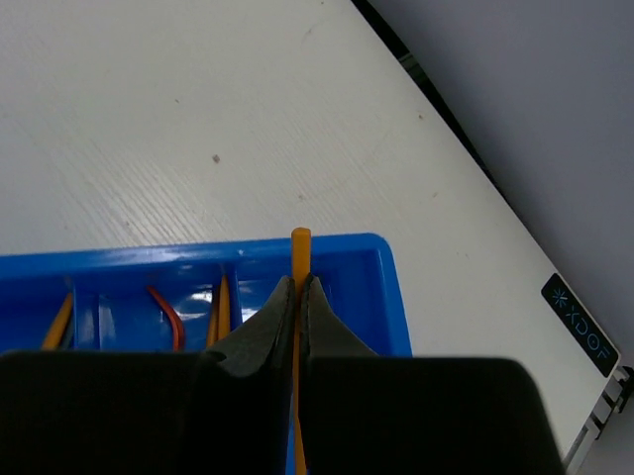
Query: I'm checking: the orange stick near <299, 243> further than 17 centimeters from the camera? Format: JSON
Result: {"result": false}
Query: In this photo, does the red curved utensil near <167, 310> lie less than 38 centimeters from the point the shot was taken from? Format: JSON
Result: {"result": true}
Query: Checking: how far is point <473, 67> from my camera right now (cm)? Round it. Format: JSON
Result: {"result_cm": 36}
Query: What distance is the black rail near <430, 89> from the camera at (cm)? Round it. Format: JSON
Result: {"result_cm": 41}
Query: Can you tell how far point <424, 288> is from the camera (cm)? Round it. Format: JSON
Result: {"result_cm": 34}
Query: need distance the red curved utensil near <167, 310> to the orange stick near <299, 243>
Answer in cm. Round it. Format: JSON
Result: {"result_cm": 15}
